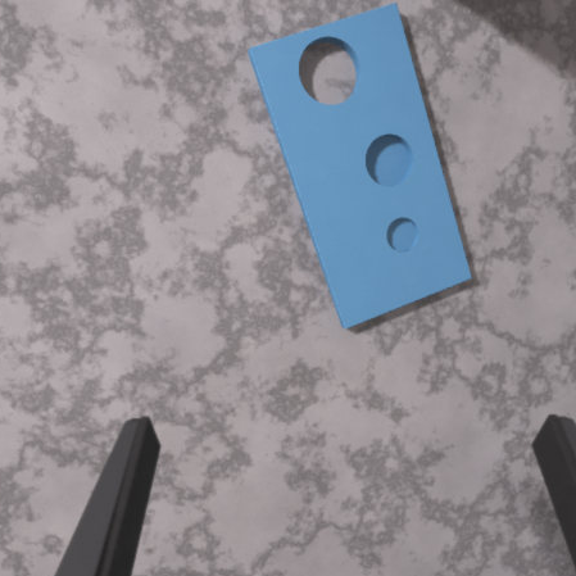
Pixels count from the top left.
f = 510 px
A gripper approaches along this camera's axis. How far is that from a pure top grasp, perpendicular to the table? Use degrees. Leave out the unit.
12
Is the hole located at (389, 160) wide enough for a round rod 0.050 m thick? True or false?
False.
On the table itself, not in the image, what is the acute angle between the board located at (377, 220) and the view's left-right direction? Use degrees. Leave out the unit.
70
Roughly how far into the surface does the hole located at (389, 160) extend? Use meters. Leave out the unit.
0.008
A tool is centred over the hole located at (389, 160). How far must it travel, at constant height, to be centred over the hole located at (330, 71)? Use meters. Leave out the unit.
0.067
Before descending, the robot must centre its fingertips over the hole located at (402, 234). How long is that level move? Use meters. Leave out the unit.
0.108
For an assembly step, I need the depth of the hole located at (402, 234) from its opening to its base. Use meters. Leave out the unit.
0.005
